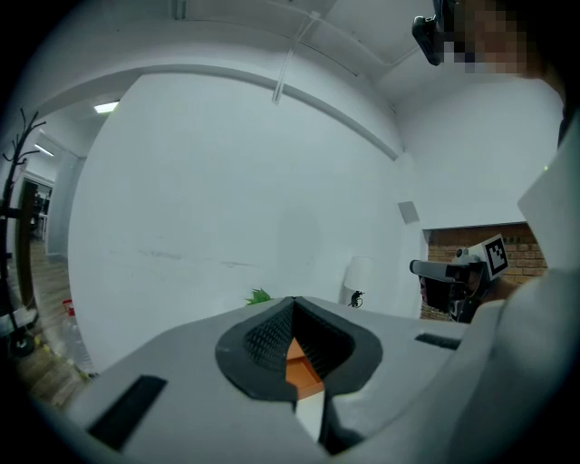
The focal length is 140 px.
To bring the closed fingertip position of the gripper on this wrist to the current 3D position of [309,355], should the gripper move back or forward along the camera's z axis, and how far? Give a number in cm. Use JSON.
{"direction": "back", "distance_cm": 3.2}

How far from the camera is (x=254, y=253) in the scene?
0.59 m

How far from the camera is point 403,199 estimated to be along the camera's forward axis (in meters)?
1.06

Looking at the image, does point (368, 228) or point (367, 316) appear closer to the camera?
point (367, 316)

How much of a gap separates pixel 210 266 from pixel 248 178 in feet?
1.38

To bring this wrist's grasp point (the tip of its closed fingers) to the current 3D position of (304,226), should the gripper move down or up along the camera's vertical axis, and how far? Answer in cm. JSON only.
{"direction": "up", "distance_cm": 7.7}

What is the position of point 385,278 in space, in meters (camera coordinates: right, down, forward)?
(0.761, 0.386, 0.940)

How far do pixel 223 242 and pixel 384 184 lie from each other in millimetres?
1262

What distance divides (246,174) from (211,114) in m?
0.41

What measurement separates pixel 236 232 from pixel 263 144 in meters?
0.46

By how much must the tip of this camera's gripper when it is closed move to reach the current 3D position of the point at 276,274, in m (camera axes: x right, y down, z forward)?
(-0.073, 0.149, 0.508)

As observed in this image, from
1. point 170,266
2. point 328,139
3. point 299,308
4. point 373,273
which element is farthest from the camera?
point 373,273

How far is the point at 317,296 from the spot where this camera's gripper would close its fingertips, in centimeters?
67.2

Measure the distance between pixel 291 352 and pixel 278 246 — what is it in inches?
16.77

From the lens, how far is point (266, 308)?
3.34 inches

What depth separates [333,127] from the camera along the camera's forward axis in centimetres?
82.7

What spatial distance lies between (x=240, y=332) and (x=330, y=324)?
0.05 metres

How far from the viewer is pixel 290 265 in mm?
646

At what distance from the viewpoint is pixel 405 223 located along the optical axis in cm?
110.6

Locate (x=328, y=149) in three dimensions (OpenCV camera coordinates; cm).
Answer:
(24.0, -51.6, 78.3)

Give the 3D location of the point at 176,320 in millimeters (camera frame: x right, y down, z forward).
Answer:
(-501, 393, 430)

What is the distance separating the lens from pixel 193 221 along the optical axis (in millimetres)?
498

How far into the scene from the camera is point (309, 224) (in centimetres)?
69.8

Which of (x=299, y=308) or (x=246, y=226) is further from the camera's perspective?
(x=246, y=226)

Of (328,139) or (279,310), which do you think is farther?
(328,139)

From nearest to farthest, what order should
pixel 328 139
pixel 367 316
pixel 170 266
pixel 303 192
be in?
pixel 367 316, pixel 170 266, pixel 303 192, pixel 328 139

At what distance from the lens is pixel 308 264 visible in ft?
2.24
